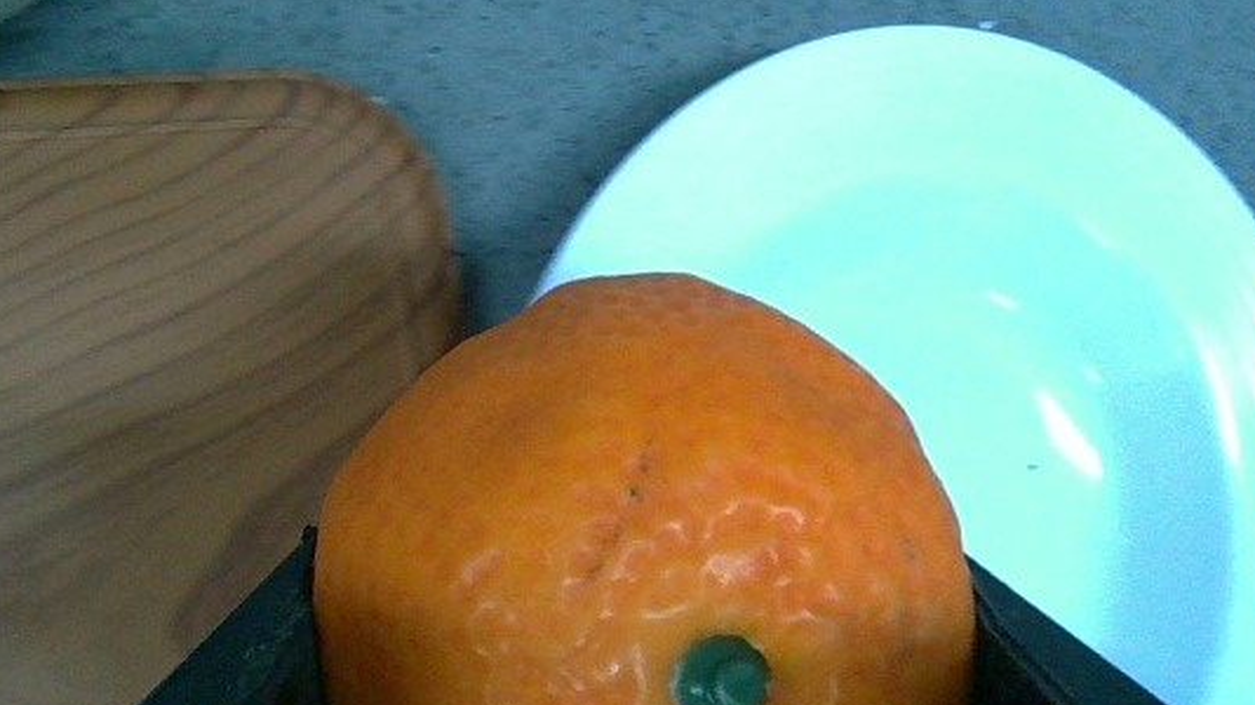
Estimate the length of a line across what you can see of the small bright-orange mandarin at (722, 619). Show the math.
Real size ≈ 6.0 cm
Edges: (318, 619), (974, 619)
Apparent size = 974 - 318 = 656 px
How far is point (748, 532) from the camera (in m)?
0.075
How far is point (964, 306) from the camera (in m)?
0.221
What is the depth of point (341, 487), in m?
0.092
